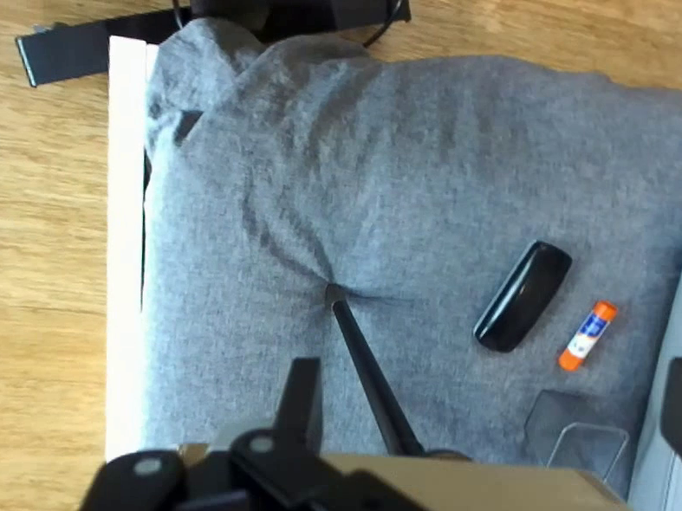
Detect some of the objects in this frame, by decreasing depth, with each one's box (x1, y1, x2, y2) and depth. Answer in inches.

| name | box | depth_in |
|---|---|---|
| clear plastic container | [525, 391, 629, 484] | 34.6 |
| orange glue stick | [558, 301, 618, 372] | 34.0 |

